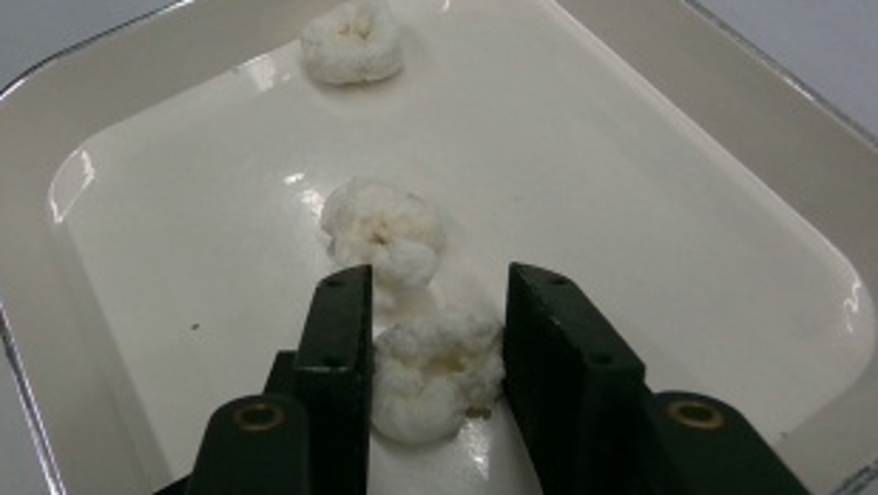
the white puff near column 350, row 38 width:
2.3 cm
